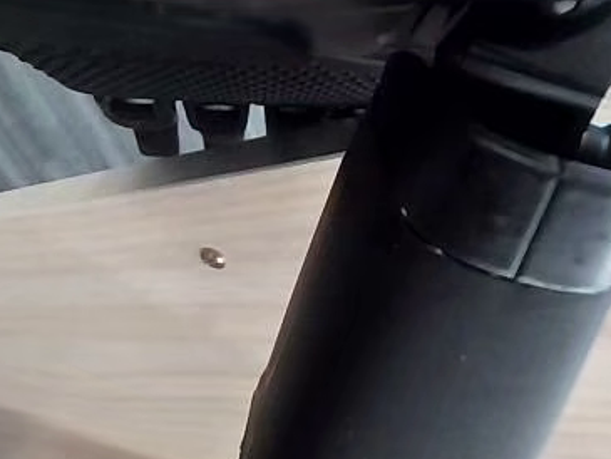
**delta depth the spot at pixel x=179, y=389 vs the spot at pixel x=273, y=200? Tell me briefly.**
Estimated 9 centimetres.

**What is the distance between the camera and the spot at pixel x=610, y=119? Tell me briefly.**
Maybe 10 centimetres.

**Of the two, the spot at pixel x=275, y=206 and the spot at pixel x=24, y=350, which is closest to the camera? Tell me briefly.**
The spot at pixel x=275, y=206 is closest.

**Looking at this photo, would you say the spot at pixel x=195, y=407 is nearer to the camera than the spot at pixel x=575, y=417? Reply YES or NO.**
NO

